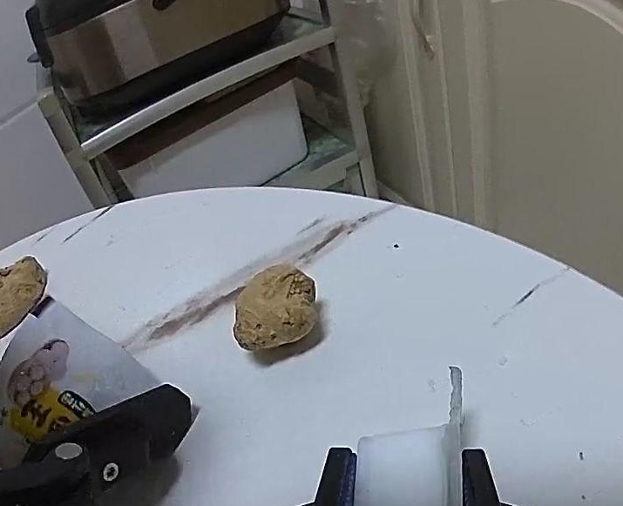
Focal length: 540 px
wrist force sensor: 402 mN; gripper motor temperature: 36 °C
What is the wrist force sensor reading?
402 mN
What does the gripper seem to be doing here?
Possibly holding a whitish object over the table
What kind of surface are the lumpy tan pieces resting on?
They are on a white tabletop with brownish, marble-like streaks.
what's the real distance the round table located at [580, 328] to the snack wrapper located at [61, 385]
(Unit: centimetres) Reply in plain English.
The segment joining the round table located at [580, 328] and the snack wrapper located at [61, 385] has a length of 15.0 cm.
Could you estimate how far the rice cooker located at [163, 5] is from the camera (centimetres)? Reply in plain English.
The rice cooker located at [163, 5] appears at a camera distance of 58.1 cm.
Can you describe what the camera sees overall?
A white table with a curved edge holds two lumpy tan pieces and a printed packet with yellow and green on its label. Black gripper parts show at the bottom, with a whitish object between two of the dark tips. Behind the table is a metal shelf with an appliance on it, next to a pale cabinet or door.
